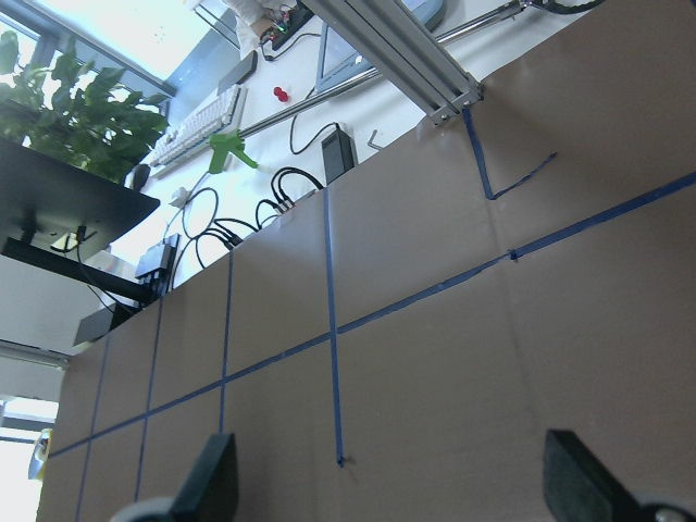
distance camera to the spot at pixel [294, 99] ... 42 inches
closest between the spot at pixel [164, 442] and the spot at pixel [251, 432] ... the spot at pixel [251, 432]
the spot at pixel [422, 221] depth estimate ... 24 inches
